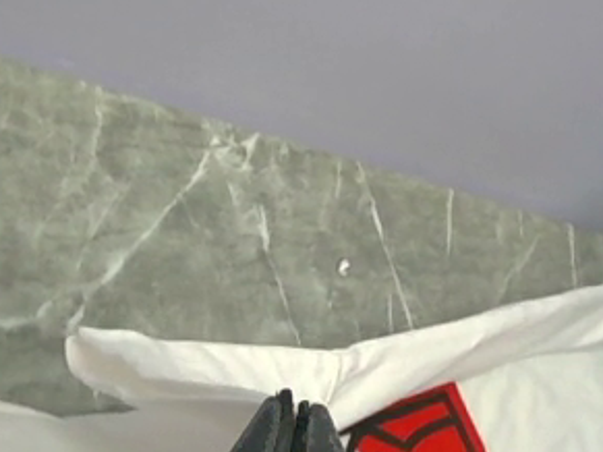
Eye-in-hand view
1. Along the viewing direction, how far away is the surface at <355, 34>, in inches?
about 19.3 in
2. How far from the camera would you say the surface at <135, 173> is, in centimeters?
about 46.9 cm
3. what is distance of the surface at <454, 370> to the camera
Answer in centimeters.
about 52.4 cm
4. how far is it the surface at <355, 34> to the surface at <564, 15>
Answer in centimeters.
about 12.8 cm
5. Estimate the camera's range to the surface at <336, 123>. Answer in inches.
about 21.9 in
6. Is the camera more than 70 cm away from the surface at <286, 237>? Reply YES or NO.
NO
